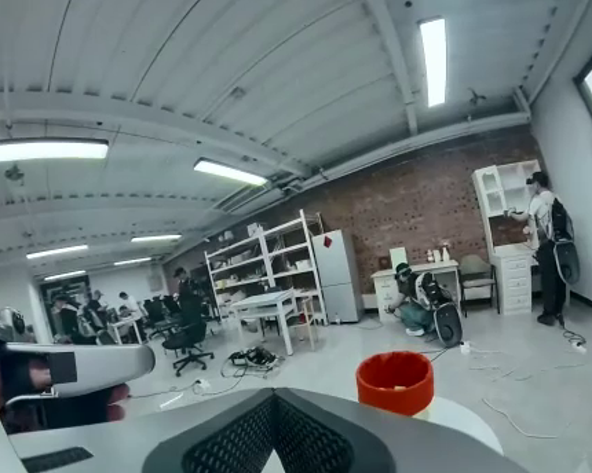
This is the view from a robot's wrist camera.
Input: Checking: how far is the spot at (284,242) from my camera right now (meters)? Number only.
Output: 4.3
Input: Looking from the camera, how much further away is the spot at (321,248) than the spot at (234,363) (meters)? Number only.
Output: 1.1
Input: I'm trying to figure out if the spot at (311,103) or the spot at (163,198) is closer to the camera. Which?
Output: spot at (311,103)
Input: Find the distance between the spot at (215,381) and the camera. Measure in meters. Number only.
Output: 1.8
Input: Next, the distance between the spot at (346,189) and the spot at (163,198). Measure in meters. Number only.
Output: 3.1
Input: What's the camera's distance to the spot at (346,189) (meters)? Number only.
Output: 3.6
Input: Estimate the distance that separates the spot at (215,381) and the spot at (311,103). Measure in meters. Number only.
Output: 3.3
